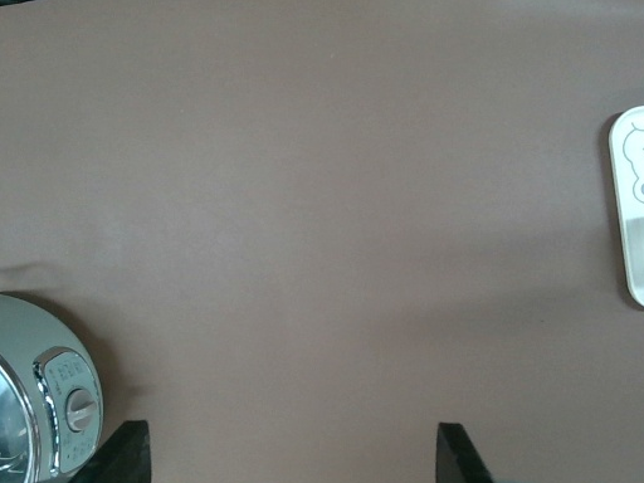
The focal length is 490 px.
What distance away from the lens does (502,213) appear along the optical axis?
538 mm

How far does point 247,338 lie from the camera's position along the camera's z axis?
546 millimetres

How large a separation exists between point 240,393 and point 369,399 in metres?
0.14

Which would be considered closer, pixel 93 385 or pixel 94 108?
pixel 93 385

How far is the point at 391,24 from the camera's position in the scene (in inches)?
21.38

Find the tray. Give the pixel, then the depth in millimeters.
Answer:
(621, 209), 525 millimeters

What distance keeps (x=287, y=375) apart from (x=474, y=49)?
41.5 cm

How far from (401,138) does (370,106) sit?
50 millimetres

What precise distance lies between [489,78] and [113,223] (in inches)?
17.62

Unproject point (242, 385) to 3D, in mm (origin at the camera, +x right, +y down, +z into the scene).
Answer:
(-91, 163, 546)

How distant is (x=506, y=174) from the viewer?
53.8 centimetres

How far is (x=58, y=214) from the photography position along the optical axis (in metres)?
0.55

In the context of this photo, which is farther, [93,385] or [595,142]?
[595,142]

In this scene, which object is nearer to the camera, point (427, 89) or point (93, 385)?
point (93, 385)

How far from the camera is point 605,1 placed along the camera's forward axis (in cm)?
53.6

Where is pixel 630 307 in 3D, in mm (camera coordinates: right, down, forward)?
(342, 73, 532)

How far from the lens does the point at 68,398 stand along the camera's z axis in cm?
45.5

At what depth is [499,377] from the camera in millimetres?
536
